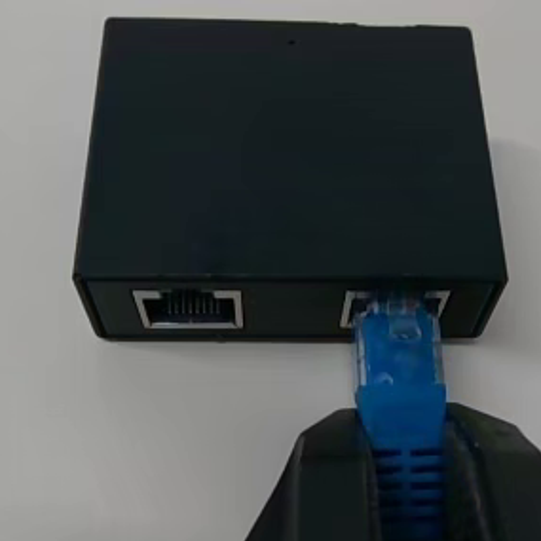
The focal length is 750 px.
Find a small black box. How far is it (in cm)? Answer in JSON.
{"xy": [287, 169], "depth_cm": 10.2}
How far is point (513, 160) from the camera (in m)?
0.129
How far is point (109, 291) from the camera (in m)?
0.100
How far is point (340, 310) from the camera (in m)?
0.105
